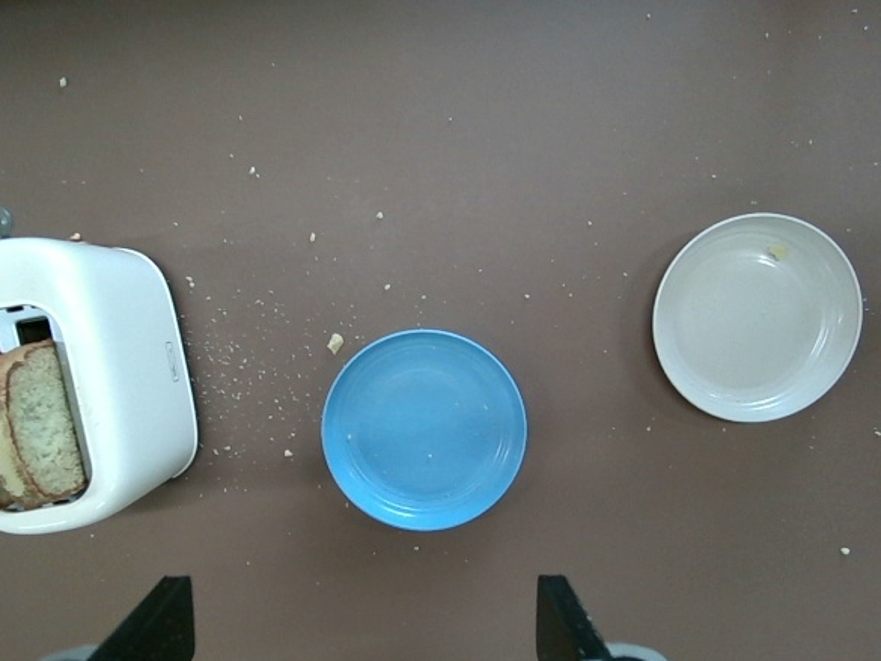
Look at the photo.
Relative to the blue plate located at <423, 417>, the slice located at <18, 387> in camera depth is closer.
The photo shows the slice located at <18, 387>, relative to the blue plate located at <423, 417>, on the left.
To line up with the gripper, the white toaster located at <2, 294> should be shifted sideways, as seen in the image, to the right.
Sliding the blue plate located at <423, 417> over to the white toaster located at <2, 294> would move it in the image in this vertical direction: up.
